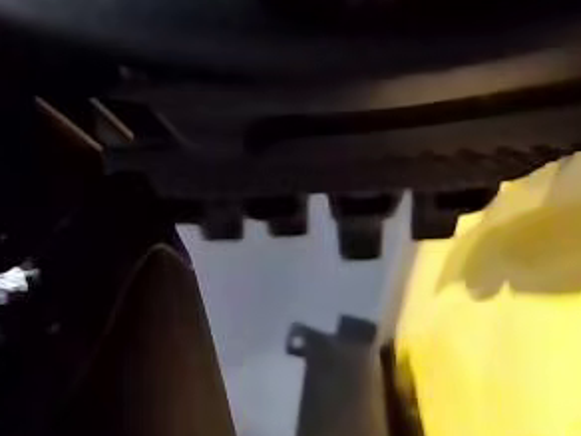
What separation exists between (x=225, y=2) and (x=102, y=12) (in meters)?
0.011

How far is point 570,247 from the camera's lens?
0.500ft

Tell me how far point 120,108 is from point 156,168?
0.013 m

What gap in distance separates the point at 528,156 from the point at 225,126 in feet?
0.118

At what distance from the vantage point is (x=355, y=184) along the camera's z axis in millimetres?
83

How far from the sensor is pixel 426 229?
9.9cm

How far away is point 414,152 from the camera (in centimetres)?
7.3

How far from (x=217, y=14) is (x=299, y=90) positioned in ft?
0.034

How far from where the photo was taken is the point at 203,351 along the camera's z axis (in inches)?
2.95

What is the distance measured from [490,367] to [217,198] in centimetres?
10.7

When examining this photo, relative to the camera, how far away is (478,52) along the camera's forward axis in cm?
5.9

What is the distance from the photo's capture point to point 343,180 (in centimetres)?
8.2

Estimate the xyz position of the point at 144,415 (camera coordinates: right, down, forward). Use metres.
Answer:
(-0.015, 0.020, 0.058)

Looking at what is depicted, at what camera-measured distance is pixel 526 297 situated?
161mm

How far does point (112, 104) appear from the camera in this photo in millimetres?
62

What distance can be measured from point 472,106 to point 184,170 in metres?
0.034

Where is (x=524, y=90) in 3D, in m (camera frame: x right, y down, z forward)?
(0.023, -0.012, 0.063)

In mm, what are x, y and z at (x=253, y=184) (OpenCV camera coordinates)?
(-5, -4, 81)
